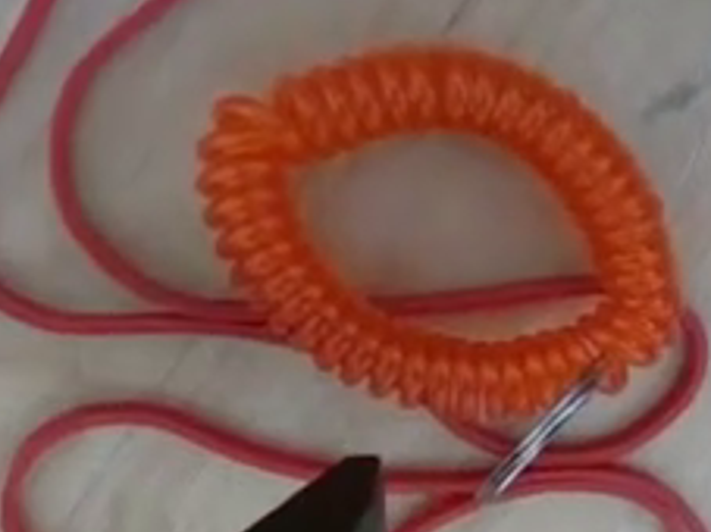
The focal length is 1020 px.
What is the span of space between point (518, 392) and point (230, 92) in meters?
0.048

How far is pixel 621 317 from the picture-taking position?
120 millimetres

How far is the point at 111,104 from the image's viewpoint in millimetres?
114

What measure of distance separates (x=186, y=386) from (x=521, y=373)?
0.040 meters

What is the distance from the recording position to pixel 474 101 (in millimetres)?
113

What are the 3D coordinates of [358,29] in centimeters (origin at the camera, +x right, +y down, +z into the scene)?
(0.1, -2.6, 11.5)

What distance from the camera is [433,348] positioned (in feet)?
0.388

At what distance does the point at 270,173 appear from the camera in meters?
0.113

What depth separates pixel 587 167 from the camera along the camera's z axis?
0.116 metres

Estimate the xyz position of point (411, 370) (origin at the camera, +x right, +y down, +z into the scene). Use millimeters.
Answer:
(7, 12, 117)

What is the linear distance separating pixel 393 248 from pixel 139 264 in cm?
2.9

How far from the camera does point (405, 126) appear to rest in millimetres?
114

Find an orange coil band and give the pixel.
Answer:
(436, 236)

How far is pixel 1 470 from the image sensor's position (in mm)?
126
